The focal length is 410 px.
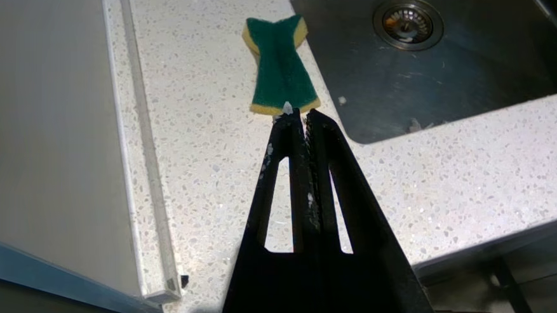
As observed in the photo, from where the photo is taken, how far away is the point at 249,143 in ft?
1.147

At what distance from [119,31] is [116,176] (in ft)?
0.454

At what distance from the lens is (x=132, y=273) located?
24.7 centimetres

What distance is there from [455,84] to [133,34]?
1.611 feet

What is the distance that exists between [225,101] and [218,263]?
5.60 inches

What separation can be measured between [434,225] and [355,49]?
414 mm

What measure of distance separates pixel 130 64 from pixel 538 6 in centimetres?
72.1

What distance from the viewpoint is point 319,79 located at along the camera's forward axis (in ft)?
1.258

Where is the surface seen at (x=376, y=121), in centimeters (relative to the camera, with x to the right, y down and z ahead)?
(14.3, -5.2, 60.8)

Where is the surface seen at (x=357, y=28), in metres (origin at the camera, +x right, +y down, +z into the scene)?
(0.129, -0.213, 0.684)

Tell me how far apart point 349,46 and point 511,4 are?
0.312 m

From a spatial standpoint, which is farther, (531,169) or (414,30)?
(414,30)

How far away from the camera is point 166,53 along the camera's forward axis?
1.258ft

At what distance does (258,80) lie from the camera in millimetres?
359

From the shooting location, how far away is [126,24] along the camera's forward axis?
0.355 m

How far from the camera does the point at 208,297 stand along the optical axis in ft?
0.956

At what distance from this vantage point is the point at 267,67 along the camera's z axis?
36.1cm

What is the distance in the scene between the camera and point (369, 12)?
0.701 meters

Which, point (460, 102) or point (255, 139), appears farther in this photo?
point (460, 102)

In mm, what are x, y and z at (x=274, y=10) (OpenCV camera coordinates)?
(-5, -148, 412)

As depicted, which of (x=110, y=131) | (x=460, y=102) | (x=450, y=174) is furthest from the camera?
(x=460, y=102)

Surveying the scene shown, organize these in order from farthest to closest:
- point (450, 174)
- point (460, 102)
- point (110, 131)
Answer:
point (460, 102) → point (450, 174) → point (110, 131)

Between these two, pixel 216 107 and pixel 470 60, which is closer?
pixel 216 107
